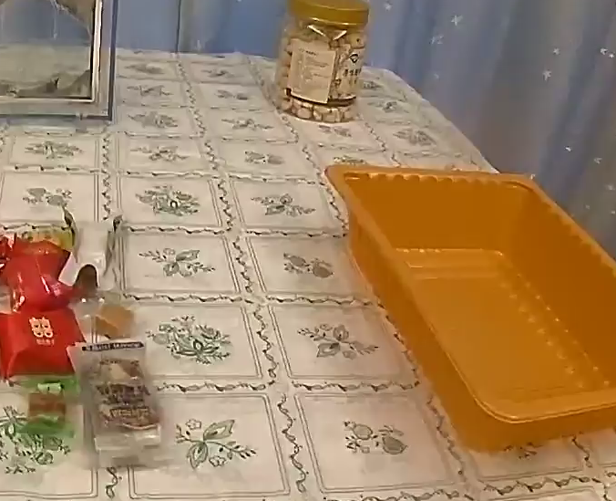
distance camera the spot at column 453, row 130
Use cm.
roughly 86.3 centimeters

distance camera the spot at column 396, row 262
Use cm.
roughly 43.9 centimeters

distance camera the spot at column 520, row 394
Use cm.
roughly 46.2 centimeters

